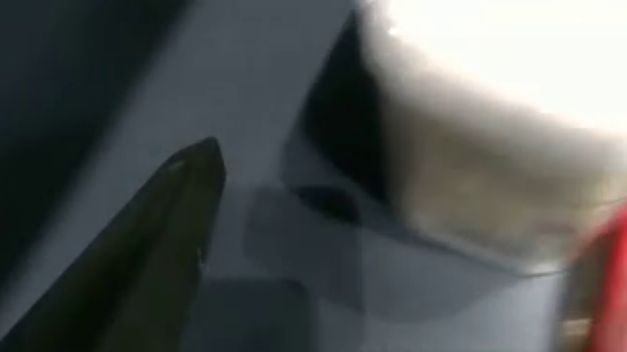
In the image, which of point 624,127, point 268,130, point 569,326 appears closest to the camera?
point 624,127

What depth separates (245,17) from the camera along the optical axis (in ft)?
0.672

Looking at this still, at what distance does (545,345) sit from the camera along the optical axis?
147mm

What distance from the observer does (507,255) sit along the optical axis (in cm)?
14.8

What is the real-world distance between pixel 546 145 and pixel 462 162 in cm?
2.0

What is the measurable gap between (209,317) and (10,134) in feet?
0.282

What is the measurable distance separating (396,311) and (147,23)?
4.83 inches

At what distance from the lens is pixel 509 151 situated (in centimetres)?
9.7

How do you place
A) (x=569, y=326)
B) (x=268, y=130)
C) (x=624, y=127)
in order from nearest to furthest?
(x=624, y=127), (x=569, y=326), (x=268, y=130)

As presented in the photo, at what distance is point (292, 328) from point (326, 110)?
0.212 feet

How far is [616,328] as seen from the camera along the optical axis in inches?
5.79

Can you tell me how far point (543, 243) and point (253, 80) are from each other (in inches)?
4.08

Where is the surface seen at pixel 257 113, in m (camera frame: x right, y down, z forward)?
(-0.016, -0.018, 0.191)

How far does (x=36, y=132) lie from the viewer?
200 millimetres

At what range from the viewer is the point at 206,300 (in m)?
0.169

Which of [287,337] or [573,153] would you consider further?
[287,337]

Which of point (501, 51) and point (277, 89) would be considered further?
point (277, 89)

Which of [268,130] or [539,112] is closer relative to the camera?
[539,112]

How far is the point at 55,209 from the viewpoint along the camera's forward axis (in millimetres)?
188

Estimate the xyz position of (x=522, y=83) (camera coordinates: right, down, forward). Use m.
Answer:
(0.030, -0.013, 0.086)

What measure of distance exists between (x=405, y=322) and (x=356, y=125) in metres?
0.060

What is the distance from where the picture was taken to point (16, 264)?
0.183 meters

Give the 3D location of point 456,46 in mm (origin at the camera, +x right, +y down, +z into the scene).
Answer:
(21, -19, 90)
